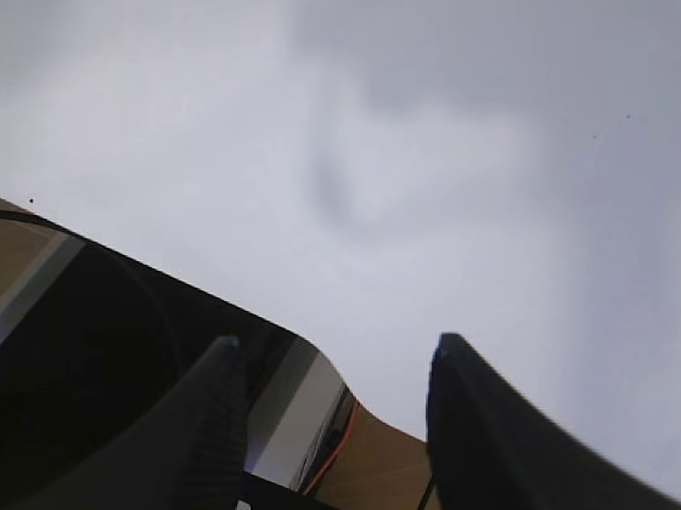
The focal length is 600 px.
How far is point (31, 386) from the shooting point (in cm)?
52.1

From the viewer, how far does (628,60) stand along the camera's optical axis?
0.821ft

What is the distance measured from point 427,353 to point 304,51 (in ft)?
0.519

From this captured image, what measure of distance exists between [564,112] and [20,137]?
26.3 cm

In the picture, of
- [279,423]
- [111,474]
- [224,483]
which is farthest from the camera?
[279,423]

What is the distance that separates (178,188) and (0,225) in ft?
3.681

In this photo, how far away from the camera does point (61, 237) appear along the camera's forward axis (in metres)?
0.881

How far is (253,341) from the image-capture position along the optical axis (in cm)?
71.5

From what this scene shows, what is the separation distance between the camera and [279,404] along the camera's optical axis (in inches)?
29.02

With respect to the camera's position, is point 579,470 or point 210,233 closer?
point 579,470

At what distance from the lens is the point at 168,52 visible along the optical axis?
0.910ft

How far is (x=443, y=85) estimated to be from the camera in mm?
264

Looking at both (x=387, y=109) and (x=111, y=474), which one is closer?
(x=111, y=474)

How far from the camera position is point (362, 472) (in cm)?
121.6

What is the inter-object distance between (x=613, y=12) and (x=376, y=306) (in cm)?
16.7

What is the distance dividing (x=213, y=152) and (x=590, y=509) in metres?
0.252

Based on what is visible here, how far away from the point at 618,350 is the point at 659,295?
1.26 inches

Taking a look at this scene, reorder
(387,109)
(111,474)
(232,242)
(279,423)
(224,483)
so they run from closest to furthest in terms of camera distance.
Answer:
1. (111,474)
2. (224,483)
3. (387,109)
4. (232,242)
5. (279,423)

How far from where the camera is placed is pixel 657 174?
0.262 m

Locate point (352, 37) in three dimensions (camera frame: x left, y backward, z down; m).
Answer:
(-0.005, -0.264, -0.098)

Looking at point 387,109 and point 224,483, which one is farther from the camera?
point 387,109

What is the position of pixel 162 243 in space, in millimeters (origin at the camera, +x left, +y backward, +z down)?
(91, -306, -6)

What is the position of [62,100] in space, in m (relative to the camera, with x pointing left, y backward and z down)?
(0.136, -0.292, -0.076)
